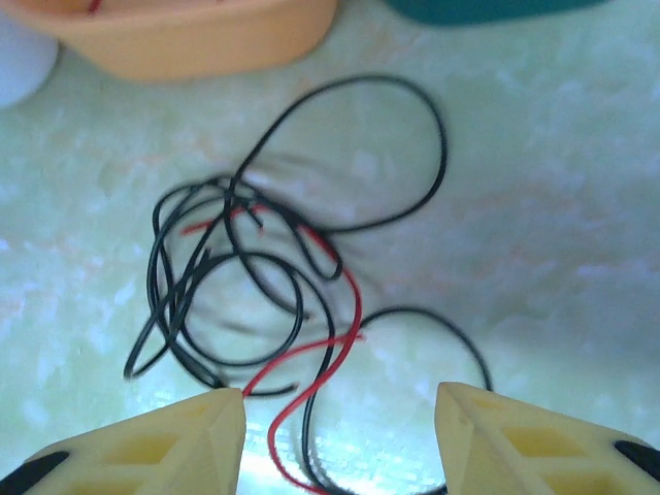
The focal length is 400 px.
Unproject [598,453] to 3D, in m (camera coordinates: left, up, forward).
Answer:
(-0.041, -0.031, 0.061)

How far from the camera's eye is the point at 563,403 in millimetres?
191

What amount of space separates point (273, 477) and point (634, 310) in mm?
195

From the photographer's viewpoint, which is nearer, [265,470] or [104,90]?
[265,470]

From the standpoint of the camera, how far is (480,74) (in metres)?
0.213

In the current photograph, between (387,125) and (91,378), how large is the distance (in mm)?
206

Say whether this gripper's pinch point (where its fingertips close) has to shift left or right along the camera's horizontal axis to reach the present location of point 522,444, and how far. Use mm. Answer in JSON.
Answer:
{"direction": "right", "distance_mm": 32}

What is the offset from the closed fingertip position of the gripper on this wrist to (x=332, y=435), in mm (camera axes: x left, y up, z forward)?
(2, -56, 105)

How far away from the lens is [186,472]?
0.061m

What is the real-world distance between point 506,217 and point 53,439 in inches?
10.30

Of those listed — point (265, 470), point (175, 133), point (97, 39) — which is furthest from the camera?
point (175, 133)

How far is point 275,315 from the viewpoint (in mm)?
207

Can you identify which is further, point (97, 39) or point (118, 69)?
point (118, 69)

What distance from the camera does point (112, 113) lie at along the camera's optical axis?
227 mm

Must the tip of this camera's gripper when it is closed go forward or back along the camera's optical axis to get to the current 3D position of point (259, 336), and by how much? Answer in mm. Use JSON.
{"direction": "forward", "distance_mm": 113}

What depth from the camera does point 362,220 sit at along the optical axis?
0.685 feet

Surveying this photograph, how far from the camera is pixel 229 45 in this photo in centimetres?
18.3

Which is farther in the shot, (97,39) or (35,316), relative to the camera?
(35,316)

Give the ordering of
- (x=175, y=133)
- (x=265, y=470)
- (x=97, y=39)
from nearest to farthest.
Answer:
1. (x=97, y=39)
2. (x=265, y=470)
3. (x=175, y=133)

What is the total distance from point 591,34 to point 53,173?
305mm

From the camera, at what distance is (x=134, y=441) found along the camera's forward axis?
7.1cm

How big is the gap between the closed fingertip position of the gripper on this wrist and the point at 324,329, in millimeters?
111

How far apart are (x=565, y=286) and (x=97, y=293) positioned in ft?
0.797

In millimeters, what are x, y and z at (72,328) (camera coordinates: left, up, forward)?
(140, -43, 214)

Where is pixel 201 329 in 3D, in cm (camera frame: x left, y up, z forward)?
(6.8, -4.2, 20.8)

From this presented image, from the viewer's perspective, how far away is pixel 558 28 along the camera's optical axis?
212mm

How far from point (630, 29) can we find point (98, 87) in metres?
0.293
